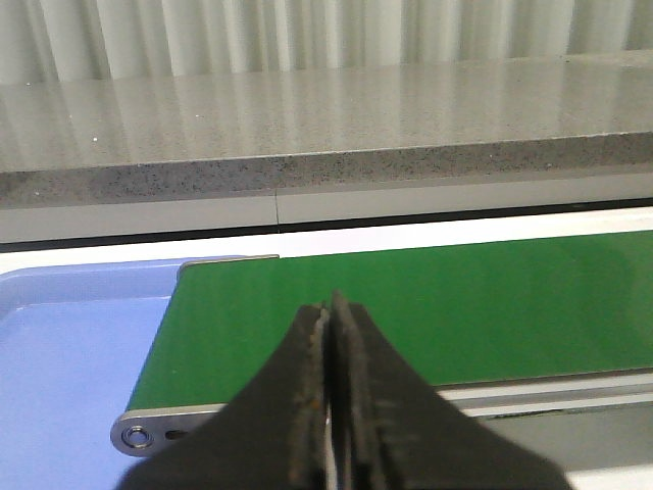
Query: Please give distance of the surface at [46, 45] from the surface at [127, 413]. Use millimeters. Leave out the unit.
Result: 1026
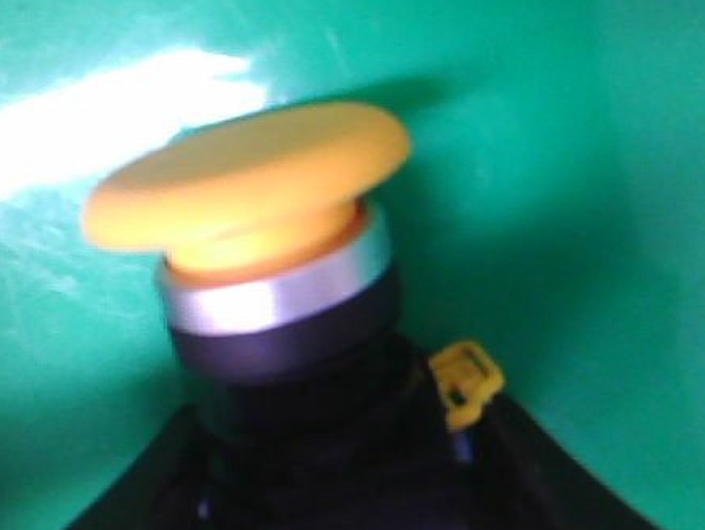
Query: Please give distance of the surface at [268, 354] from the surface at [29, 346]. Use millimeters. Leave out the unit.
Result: 50
